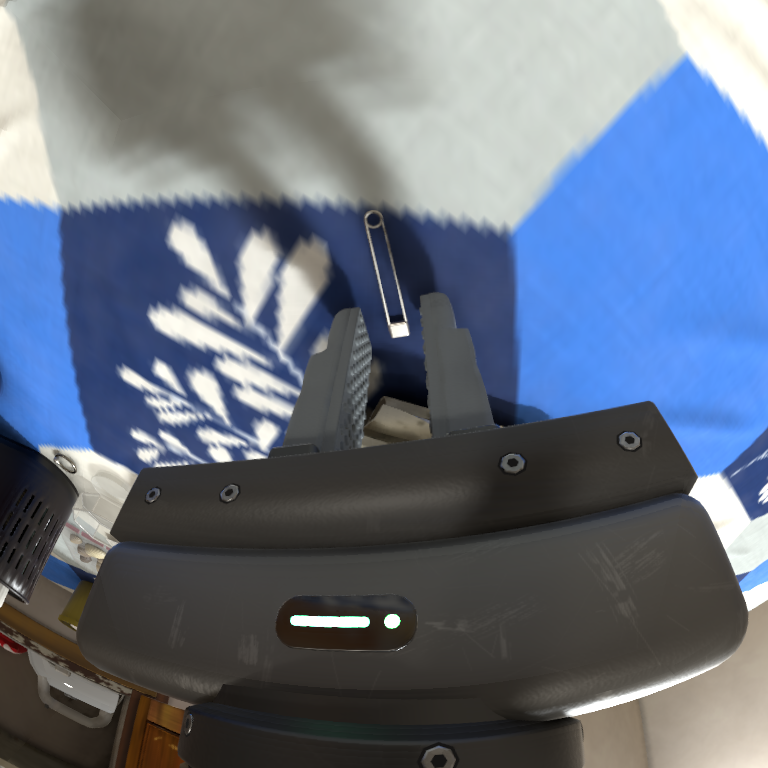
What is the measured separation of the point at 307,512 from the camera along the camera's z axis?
0.060 m

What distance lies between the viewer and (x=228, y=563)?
5.4 cm

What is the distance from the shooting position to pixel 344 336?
13.0 centimetres

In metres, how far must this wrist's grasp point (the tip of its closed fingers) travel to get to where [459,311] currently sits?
0.028

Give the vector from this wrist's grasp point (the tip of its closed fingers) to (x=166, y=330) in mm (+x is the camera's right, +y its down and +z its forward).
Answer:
(-107, -1, 13)

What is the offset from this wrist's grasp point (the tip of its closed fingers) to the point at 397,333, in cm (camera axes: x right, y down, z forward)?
(0.1, 0.3, 0.8)

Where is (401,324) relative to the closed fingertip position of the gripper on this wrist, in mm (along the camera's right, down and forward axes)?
(3, 0, 6)

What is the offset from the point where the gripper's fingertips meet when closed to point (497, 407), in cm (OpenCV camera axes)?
(5.1, 3.5, 3.5)

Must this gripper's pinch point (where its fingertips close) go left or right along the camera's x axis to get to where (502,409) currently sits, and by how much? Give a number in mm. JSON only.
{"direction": "right", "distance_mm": 54}

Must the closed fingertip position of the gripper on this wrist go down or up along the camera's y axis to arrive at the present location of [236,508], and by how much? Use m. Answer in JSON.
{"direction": "down", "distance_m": 0.046}

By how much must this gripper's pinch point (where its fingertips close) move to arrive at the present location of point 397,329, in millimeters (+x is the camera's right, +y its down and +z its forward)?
(1, 2, 7)

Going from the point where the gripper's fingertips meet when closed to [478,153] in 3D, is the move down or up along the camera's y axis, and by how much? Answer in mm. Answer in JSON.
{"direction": "up", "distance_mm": 55}

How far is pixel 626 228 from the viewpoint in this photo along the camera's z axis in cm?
12.6

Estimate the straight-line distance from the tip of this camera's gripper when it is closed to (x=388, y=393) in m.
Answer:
0.043

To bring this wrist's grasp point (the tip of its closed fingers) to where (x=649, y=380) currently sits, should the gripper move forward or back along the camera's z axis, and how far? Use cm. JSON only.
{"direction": "forward", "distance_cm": 2.0}

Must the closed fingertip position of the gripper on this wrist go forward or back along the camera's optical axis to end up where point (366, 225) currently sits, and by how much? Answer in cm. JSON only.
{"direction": "back", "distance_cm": 1.8}

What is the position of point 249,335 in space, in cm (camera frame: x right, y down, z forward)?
(-5.9, -2.1, 16.4)

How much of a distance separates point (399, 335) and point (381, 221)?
0.158 feet
